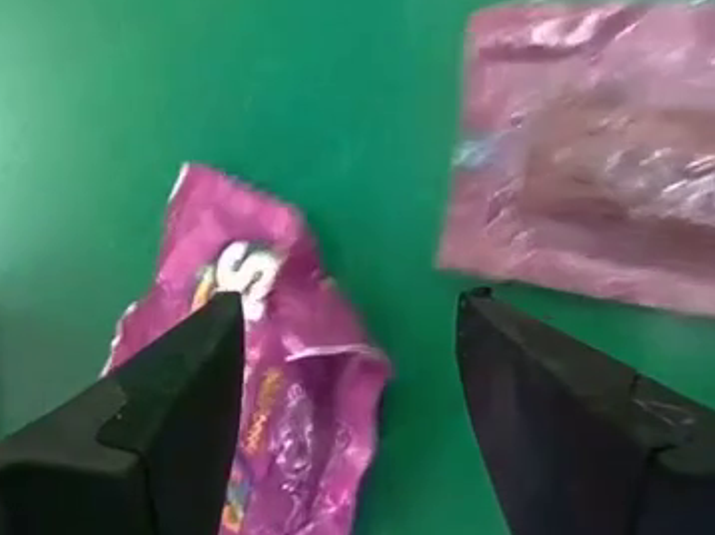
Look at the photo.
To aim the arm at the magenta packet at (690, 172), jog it 6.5 cm to the right and 2.0 cm up.
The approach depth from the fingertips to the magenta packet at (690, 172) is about 2.1 cm.
